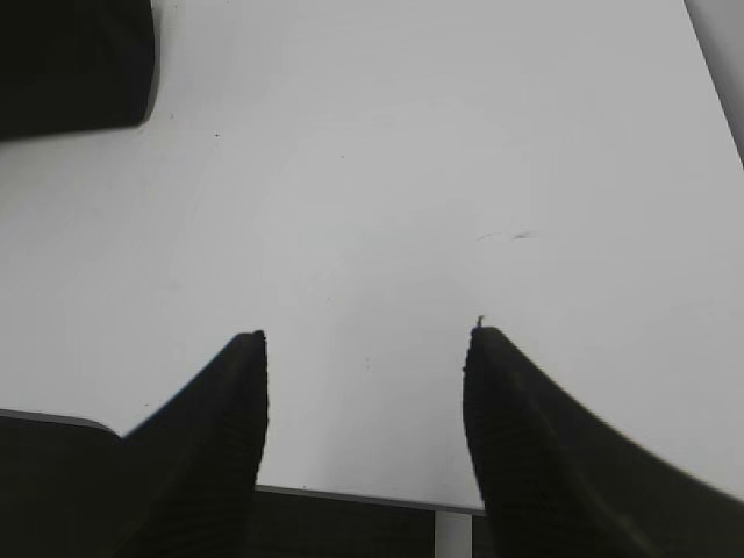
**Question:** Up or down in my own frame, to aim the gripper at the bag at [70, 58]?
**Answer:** Up.

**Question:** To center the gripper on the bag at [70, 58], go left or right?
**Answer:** Left.

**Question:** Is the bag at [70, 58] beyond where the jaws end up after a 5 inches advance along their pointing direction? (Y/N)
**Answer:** Y

